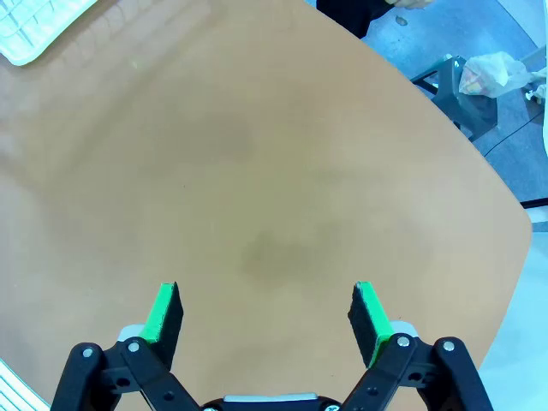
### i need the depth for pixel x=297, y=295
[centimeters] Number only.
30.2

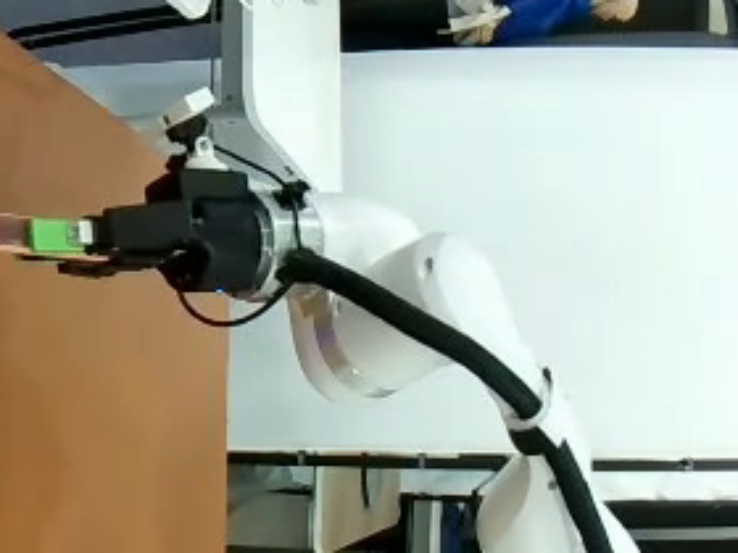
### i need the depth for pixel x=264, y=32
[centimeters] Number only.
132.7

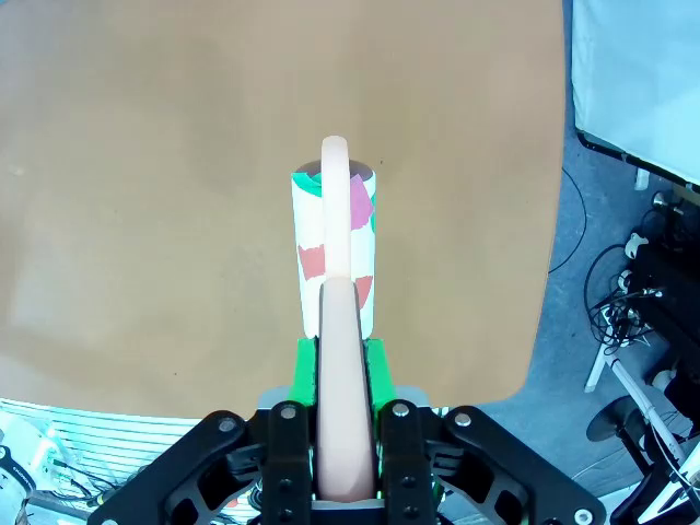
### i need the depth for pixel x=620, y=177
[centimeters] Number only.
119.1

